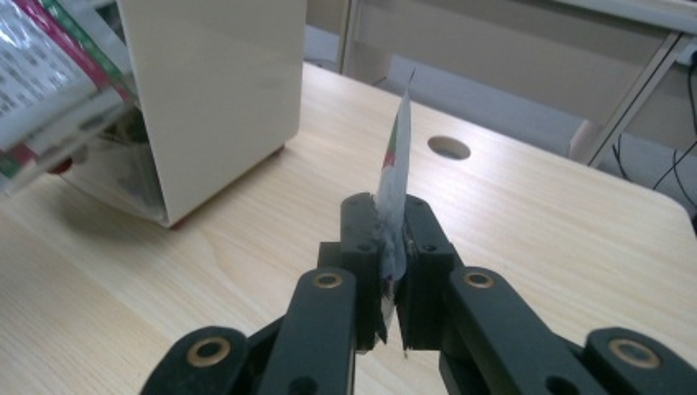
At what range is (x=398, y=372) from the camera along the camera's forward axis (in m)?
0.20

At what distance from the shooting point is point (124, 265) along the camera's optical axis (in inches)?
8.96

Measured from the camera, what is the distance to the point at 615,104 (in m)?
1.28

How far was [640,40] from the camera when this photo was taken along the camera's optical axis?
115.6cm

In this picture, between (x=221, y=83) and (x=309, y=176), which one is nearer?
(x=221, y=83)

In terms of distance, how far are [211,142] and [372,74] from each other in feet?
5.94

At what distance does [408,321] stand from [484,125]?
1.92 m

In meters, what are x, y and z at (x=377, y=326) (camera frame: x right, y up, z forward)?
(0.007, -0.029, 0.080)

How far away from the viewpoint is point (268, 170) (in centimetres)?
32.2

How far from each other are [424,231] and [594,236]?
311mm

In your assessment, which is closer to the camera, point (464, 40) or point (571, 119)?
point (464, 40)

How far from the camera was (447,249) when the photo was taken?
7.7 centimetres

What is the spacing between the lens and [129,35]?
0.512ft

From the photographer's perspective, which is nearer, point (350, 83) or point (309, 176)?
point (309, 176)

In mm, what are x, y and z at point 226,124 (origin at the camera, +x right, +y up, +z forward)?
(-82, 49, 240)

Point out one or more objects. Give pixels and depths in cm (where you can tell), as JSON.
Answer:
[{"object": "packet", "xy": [393, 176]}, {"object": "box", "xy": [214, 91], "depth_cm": 21.9}]

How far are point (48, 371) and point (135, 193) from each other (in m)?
0.10

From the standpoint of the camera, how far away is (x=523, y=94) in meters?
1.39
